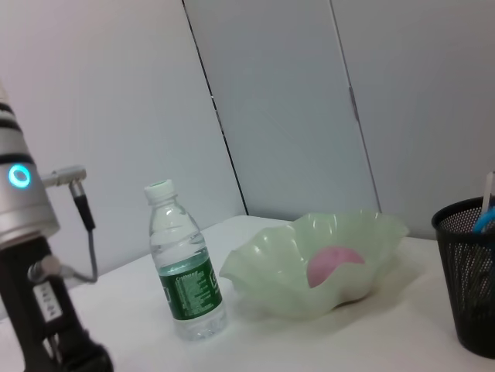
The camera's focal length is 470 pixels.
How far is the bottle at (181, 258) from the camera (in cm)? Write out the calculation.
True size ≈ 17.7 cm
Edge pixels: (157, 182), (207, 336)
Size in the image = √((207 - 157)² + (336 - 182)²) = 162 px
Depth = focal length · true size / size in the image = 470 · 17.7 / 162 = 51.4 cm
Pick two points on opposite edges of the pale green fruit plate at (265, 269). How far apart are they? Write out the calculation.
True size ≈ 19.4 cm
Edge pixels: (237, 290), (408, 233)
Size in the image = √((408 - 237)² + (290 - 233)²) = 180 px
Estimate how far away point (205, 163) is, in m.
0.967
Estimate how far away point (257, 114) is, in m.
0.849
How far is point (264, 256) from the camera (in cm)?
61.0
